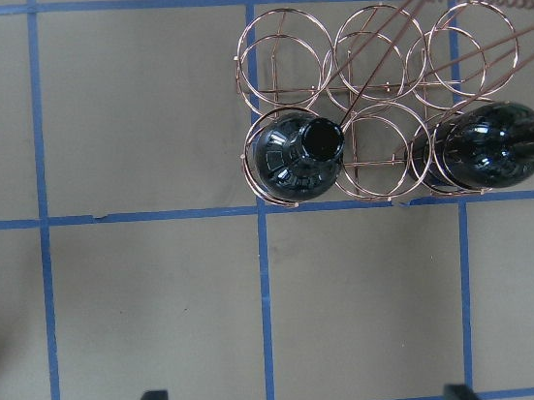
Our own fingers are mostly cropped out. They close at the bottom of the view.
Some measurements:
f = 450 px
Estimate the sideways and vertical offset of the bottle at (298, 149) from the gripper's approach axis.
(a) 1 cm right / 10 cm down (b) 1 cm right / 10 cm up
b
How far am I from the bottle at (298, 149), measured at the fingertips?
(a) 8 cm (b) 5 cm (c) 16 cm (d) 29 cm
c
